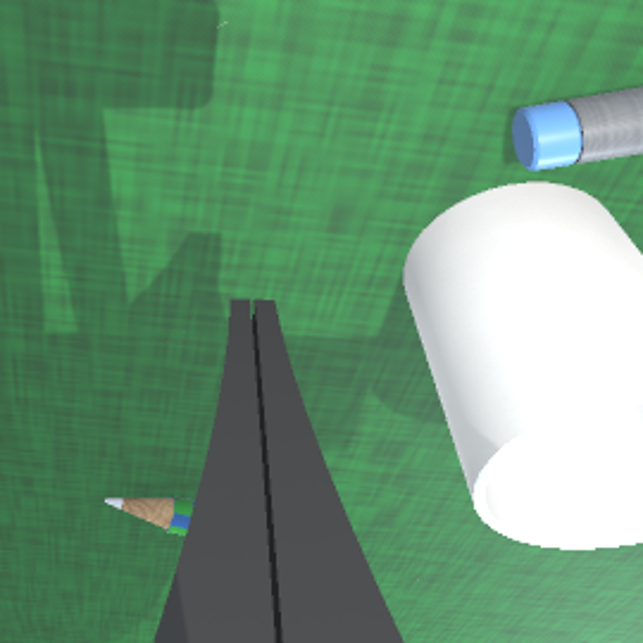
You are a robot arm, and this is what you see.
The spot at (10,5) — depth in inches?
The distance between the camera and the spot at (10,5) comes out to 5.9 inches.
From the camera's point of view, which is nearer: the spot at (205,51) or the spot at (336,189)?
Of the spot at (205,51) and the spot at (336,189), the lower depth value goes to the spot at (205,51).
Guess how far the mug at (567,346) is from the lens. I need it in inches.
Seen from the camera, the mug at (567,346) lies at a depth of 7.0 inches.
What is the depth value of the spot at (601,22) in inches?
Measured from the camera, the spot at (601,22) is 7.1 inches away.
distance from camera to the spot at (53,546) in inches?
The image puts the spot at (53,546) at a depth of 14.7 inches.
